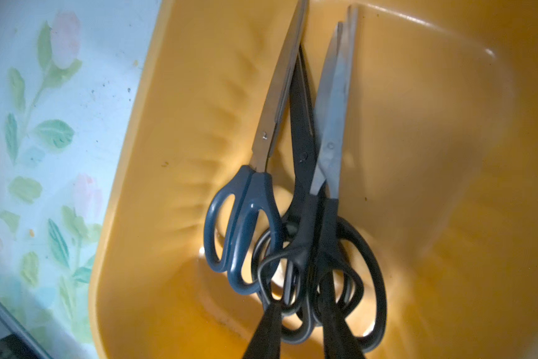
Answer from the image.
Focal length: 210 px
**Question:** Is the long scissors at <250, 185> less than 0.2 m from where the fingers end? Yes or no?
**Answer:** Yes.

